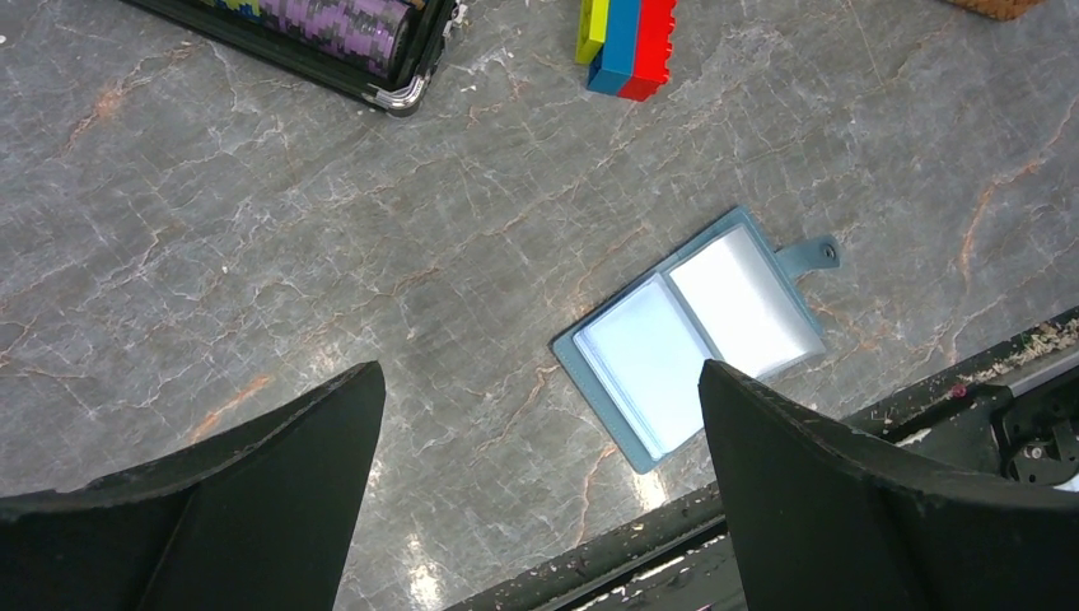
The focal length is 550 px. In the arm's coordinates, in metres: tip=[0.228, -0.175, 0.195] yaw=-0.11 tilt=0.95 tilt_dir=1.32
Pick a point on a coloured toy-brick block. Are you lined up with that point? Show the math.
Coloured toy-brick block: at (589, 47)
Spot straight below the gripper: (484, 354)
Offset right in the picture ~ 0.057 m
Offset up in the picture ~ 0.181 m
Picture right, in the arm's axes = (cos(yaw), sin(yaw)) = (cos(-0.11), sin(-0.11)) = (0.994, -0.110)
Picture up, in the arm's axes = (-sin(yaw), cos(yaw)) = (0.110, 0.994)
Move = offset right * picture right + offset up * picture up = 0.057 * (0.994, -0.110) + 0.181 * (0.110, 0.994) = (0.077, 0.174) m
Goal = tip + move = (0.228, -0.175) + (0.077, 0.174) = (0.305, -0.001) m
Distance to move = sqrt(0.077**2 + 0.174**2) = 0.190 m
Lined up (within 0.02 m)? 0.190 >= 0.02, so no
